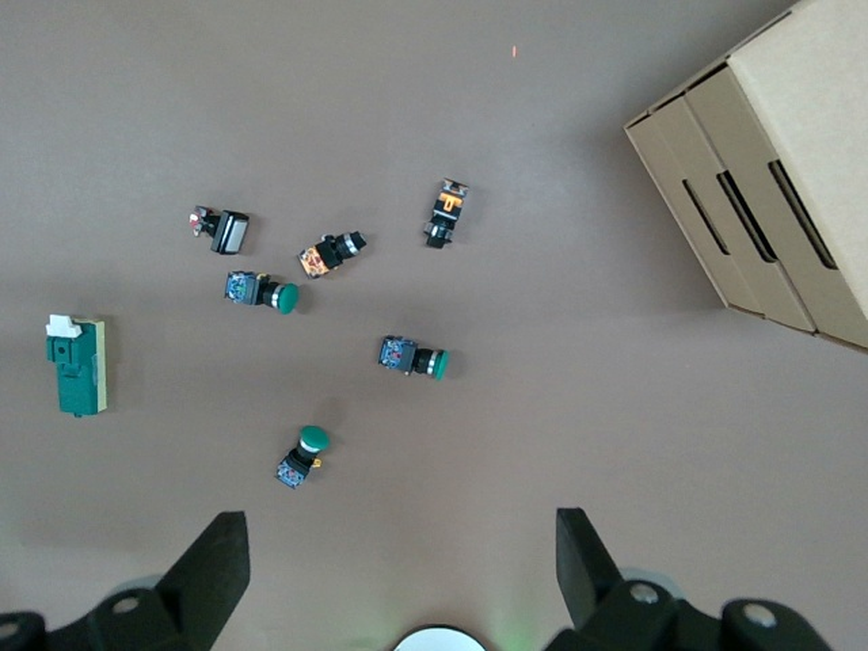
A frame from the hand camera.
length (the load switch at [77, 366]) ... 4.9 inches
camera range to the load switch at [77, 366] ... 25.3 inches
